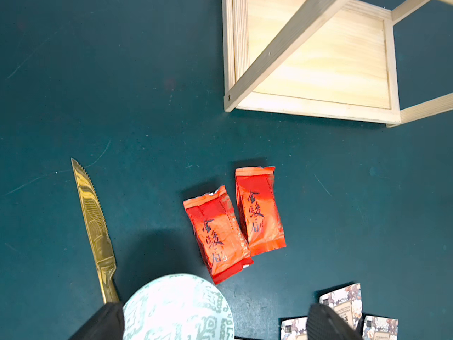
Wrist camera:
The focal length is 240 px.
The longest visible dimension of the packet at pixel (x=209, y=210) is 94 millimetres.
